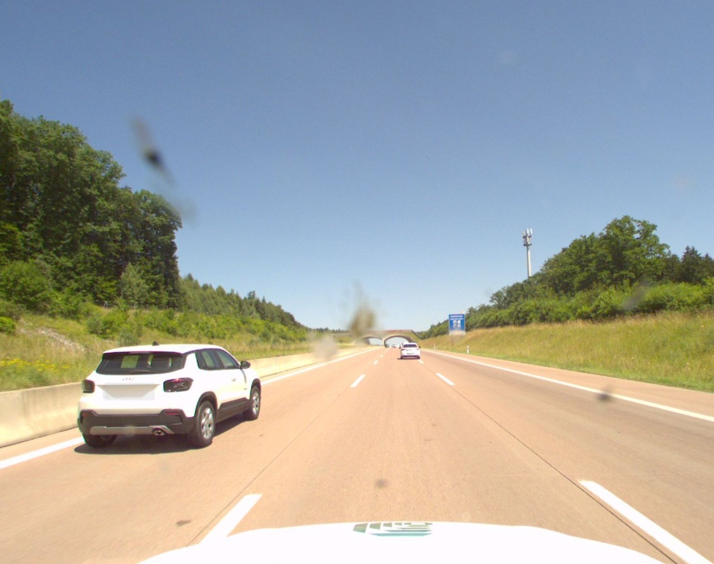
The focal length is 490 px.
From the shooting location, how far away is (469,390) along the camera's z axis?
1464 cm

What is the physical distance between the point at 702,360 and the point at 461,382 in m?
10.1

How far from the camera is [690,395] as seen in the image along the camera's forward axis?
1197cm

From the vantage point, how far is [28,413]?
4.76 meters

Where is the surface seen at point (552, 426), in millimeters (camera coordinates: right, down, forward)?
(3413, 2484, 8057)

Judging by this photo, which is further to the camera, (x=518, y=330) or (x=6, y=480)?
(x=518, y=330)

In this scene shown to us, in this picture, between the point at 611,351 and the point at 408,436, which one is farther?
the point at 611,351

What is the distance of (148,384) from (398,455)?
3.20 metres

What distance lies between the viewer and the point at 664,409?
9.75m

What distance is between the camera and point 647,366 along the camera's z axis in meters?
21.2

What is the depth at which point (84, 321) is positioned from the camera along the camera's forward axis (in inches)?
2513

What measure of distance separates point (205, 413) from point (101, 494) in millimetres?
2296

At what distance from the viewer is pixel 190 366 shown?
726 centimetres

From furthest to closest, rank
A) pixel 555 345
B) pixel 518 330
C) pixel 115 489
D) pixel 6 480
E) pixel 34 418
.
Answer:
pixel 518 330 > pixel 555 345 > pixel 6 480 > pixel 115 489 > pixel 34 418

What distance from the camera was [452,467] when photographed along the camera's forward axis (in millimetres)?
5585

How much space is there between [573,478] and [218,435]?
5.33 metres

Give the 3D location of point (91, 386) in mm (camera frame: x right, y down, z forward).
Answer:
(-2604, 1048, 4923)

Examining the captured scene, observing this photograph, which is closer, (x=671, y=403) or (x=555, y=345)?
(x=671, y=403)

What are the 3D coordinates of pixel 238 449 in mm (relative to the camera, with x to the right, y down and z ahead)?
(-1664, 2380, 6879)

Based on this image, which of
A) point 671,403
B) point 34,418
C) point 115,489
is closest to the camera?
point 34,418

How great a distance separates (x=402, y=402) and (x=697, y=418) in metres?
6.19

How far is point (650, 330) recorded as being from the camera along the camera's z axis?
91.8ft

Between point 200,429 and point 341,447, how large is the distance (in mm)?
2129
